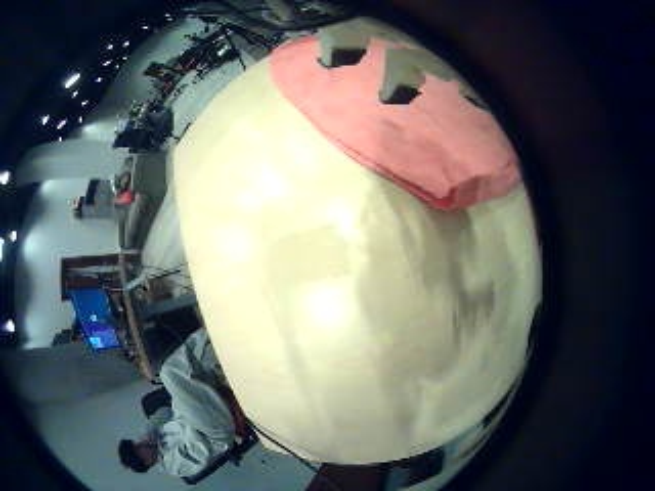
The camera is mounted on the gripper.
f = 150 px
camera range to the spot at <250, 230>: 175 millimetres
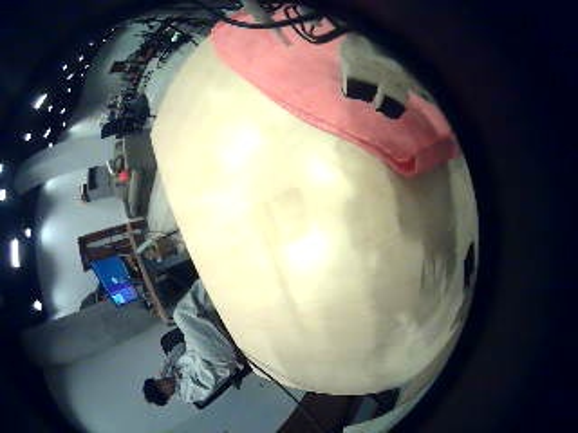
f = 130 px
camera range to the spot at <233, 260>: 190 millimetres
